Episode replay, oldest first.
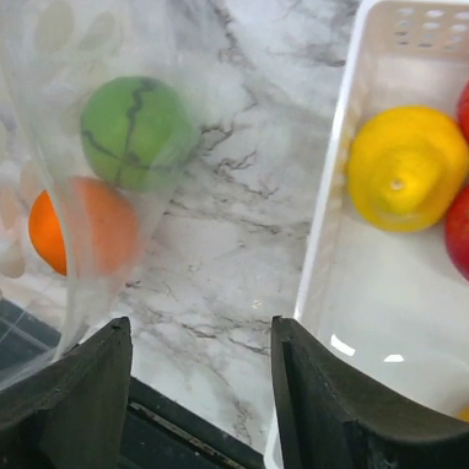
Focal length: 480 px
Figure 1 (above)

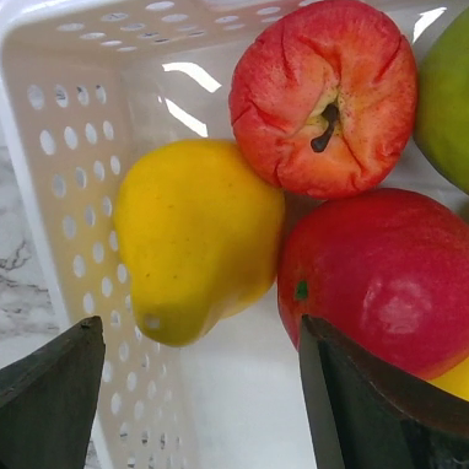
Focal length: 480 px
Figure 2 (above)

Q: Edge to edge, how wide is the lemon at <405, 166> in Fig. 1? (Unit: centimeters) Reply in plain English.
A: Roughly 6.7 centimetres.
